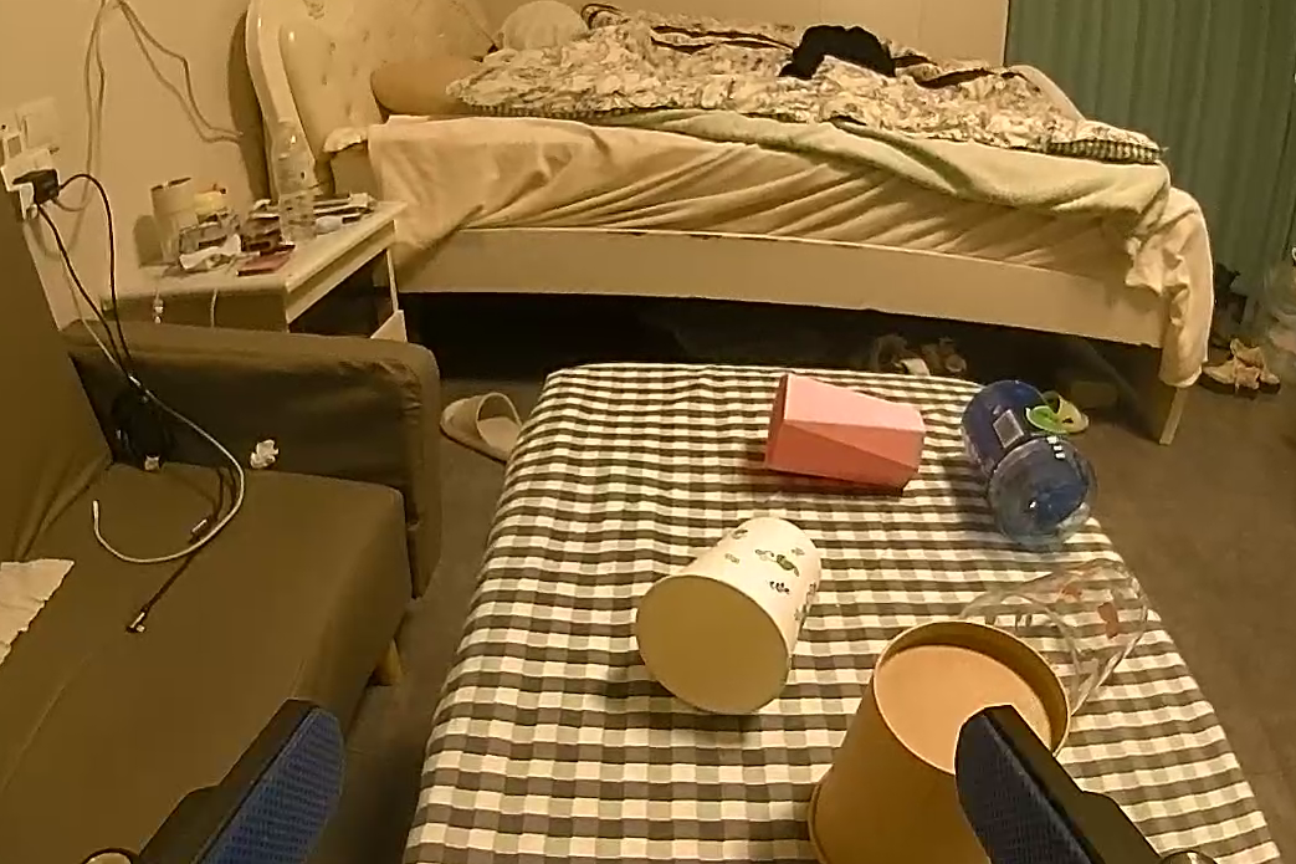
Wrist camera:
### To back away from the pink box at (843, 446), should the gripper move toward the right or left side of the image?
(a) right
(b) left
b

### With y pointing up, when moving the mouse from the white printed paper cup at (731, 624) to the brown paper cup at (906, 795), is the vertical offset positive or negative?
(a) negative
(b) positive
a

